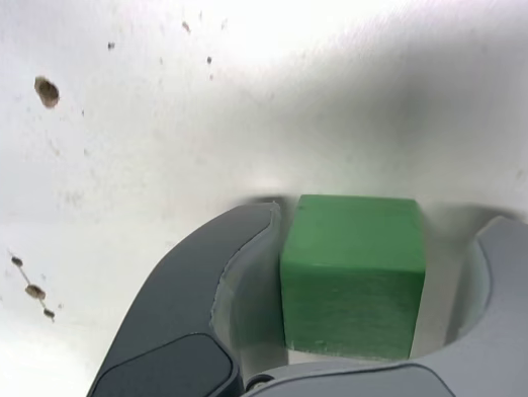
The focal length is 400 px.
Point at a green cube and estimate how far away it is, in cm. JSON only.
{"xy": [353, 253], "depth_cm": 11.3}
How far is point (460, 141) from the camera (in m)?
0.121
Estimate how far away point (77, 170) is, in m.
0.159
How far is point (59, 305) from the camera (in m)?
0.215
